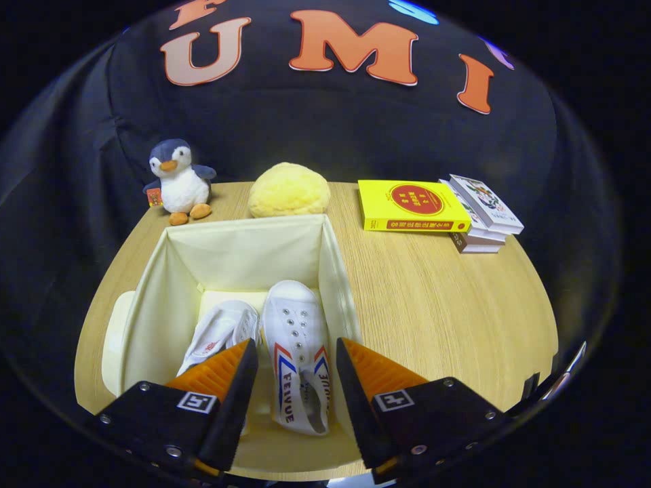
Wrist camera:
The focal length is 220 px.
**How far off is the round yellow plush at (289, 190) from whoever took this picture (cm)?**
38.8

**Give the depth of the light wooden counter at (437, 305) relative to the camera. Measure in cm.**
34.6

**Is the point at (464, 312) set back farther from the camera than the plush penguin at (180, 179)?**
No.

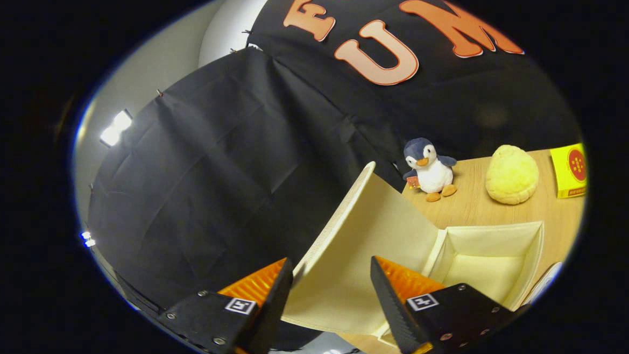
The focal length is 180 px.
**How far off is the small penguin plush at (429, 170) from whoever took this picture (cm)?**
44.7

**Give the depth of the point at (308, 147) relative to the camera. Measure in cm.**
85.6

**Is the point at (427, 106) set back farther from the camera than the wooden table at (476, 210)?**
Yes.

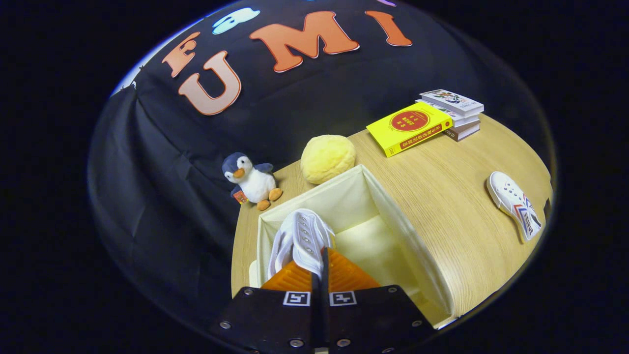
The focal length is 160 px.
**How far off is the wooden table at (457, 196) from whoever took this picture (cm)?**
25.1

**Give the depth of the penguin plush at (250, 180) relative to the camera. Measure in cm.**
48.8

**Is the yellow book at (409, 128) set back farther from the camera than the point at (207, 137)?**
No.

